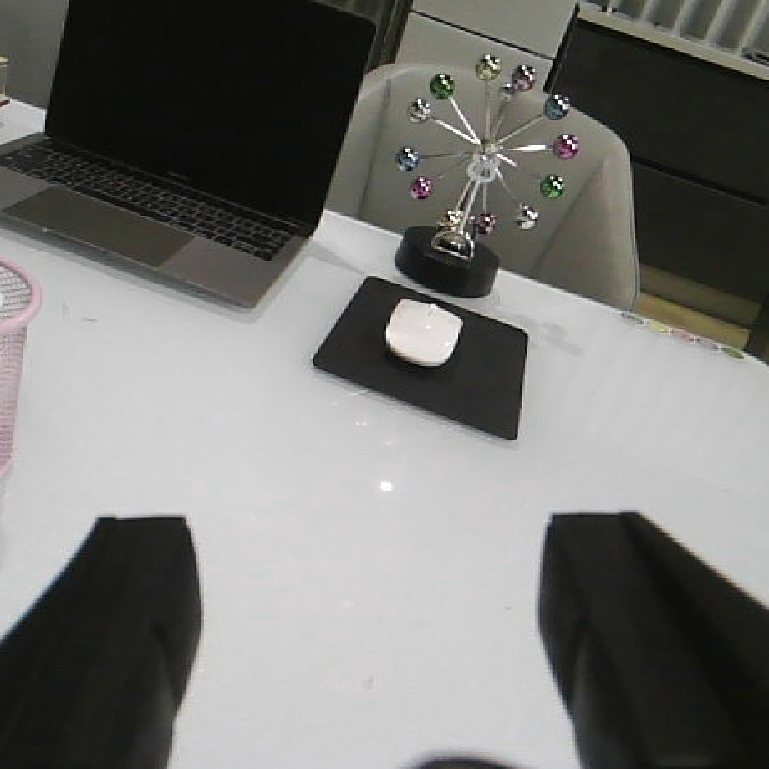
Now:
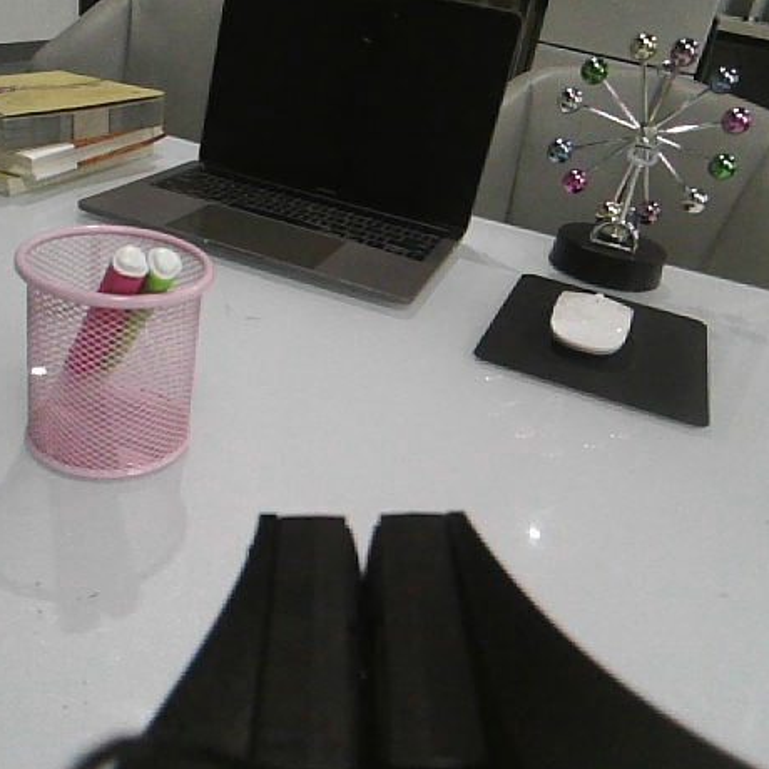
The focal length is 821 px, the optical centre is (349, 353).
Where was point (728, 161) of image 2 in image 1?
[557, 182]
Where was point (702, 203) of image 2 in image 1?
[533, 219]
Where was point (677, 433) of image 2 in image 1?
[488, 446]
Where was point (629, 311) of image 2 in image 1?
[459, 323]
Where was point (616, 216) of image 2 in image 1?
[455, 226]
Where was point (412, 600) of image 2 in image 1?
on the gripper
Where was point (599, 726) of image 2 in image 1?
on the gripper
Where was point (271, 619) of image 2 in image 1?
on the gripper
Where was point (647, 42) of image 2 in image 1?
[491, 64]
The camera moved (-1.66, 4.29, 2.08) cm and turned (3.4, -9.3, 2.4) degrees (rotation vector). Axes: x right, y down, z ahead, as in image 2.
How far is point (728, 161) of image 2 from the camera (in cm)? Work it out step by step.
In image 1: (557, 182)
Lens distortion: small
With the camera's turn undone = (557, 182) rotated by (-3.4, 9.3, -2.4) degrees = (696, 212)
Disparity in y = 212 - 161 = 51 px
Pixels from centre = 212 - 353 = -141 px
Depth = (focal length · move down - pixels from centre · move ahead) / disparity = (821 · 4.29 - (-141) · 2.08) / 51 = (3522.09 - (-293.28)) / 51 = 3815.37 / 51 = 74.8 cm
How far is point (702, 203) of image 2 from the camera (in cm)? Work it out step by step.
In image 1: (533, 219)
Lens distortion: small
With the camera's turn undone = (533, 219) rotated by (-3.4, 9.3, -2.4) degrees = (672, 252)
Disparity in y = 252 - 203 = 49 px
Pixels from centre = 252 - 353 = -101 px
Depth = (focal length · move down - pixels from centre · move ahead) / disparity = (821 · 4.29 - (-101) · 2.08) / 49 = (3522.09 - (-210.08)) / 49 = 3732.17 / 49 = 76.2 cm
